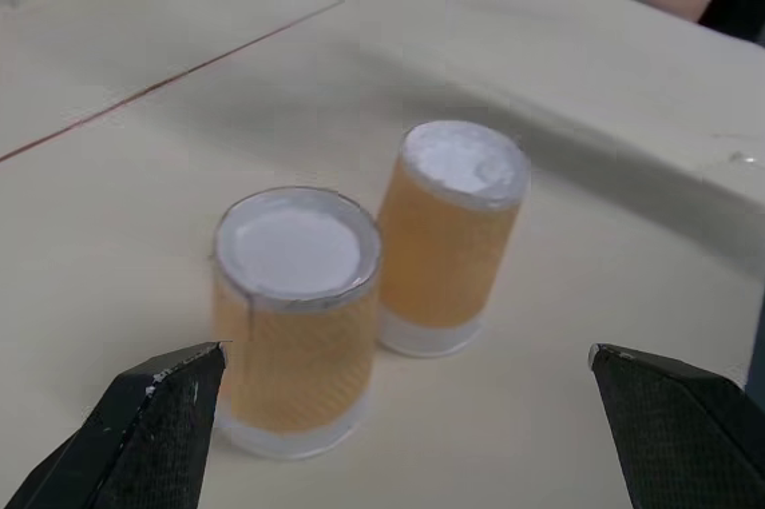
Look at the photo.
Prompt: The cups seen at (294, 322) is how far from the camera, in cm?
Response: About 16.2 cm

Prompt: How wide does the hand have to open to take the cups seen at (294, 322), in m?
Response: About 0.054 m

